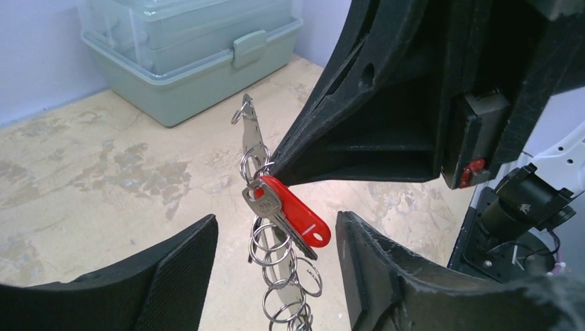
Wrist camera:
Query: Say how far the tool tip is from the red key.
Result: 1.4 centimetres
